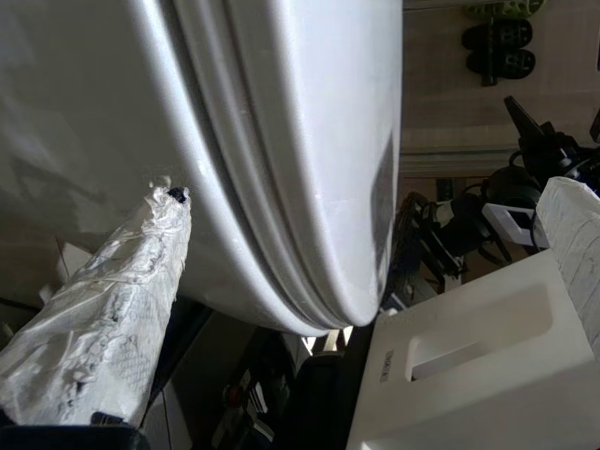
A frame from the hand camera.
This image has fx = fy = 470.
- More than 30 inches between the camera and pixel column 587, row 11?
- yep
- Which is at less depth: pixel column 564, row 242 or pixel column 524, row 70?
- Pixel column 564, row 242 is closer to the camera.
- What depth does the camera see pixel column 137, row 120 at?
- 6.6 inches from the camera.
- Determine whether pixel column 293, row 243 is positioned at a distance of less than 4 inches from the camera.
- nope
